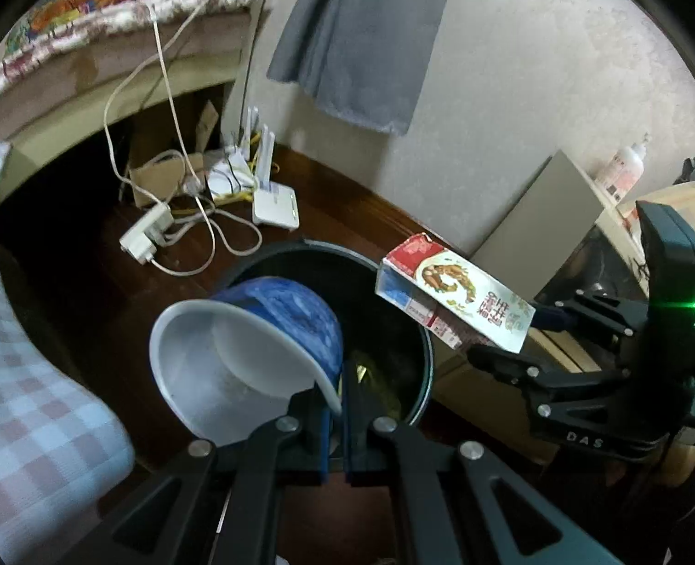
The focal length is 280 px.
Operator: Give the depth of the white router at (275, 205) relative to the camera.
Robot: 63.4 cm
Operator: Depth to the blue paper cup at (252, 352), please.
Robot: 13.7 cm
Operator: Can you estimate how far the blue paper cup at (252, 352) is from the white router at (275, 205)?
Robot: 55.7 cm
Operator: What's the distance from my viewpoint to the carton at (454, 297)?
Robot: 16.9 cm
Operator: how far away is the power strip at (146, 233) from the camera in this shot
Robot: 47.7 cm
Operator: Work out how far the spot at (272, 268) is from the camera's viewpoint.
Robot: 31.8 cm
Operator: Work out how far the spot at (479, 235) is from the camera's viewpoint.
Robot: 64.4 cm
Operator: the spot at (131, 321) or the spot at (458, 165) nearer to camera
Robot: the spot at (131, 321)
